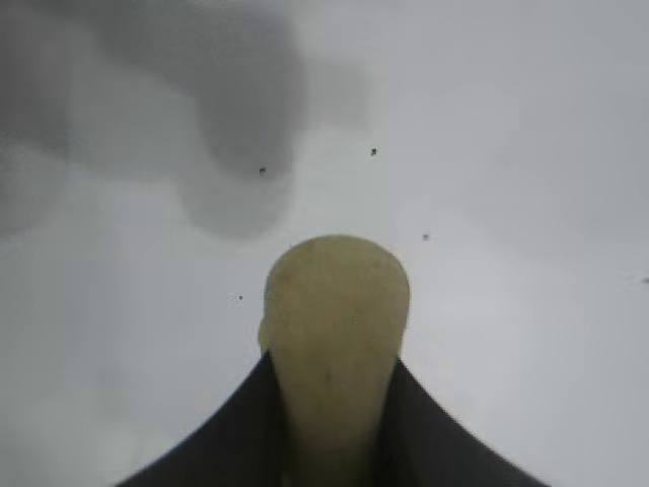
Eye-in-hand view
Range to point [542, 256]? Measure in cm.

22.3 cm

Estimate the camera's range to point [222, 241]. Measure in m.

0.217 m

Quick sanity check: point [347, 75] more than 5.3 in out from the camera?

Yes

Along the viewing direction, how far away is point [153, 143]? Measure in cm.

20.6 cm

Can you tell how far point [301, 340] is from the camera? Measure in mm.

99 mm

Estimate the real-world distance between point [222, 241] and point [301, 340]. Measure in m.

0.125 m

